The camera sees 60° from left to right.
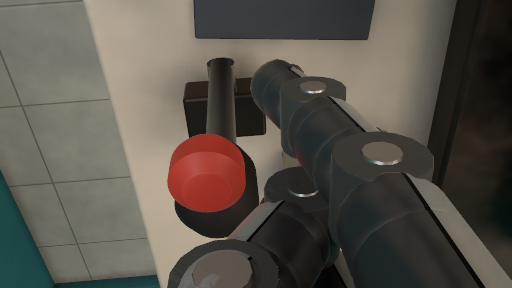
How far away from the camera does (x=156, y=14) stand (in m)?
0.436

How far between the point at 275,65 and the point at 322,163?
0.151 feet

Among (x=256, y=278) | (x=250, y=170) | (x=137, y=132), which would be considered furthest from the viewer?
(x=137, y=132)

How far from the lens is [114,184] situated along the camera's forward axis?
1.531m

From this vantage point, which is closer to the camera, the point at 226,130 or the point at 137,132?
the point at 226,130

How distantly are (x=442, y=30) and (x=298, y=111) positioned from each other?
0.425 m

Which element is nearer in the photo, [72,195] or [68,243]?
[72,195]

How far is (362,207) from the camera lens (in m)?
0.068

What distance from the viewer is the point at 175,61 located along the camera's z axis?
0.465 metres

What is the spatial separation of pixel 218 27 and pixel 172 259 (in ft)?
1.152

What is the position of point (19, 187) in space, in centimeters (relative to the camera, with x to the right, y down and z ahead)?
(-81.1, 14.9, 151.2)

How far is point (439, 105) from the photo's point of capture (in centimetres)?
50.0

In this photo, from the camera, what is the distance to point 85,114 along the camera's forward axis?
1.371 meters

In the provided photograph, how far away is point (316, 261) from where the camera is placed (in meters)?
0.096

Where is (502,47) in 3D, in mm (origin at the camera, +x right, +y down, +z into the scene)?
(238, -93, 425)

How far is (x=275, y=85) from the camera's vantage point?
0.115 meters

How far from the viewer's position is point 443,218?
0.203 feet

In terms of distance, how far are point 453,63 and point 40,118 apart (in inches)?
49.65

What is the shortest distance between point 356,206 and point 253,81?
6.5 cm

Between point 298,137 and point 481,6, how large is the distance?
1.263ft

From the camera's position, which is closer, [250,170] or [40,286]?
[250,170]

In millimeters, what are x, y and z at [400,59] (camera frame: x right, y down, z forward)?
(157, -92, 480)

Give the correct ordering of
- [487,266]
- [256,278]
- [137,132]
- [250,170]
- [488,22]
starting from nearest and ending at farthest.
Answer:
[487,266], [256,278], [250,170], [488,22], [137,132]
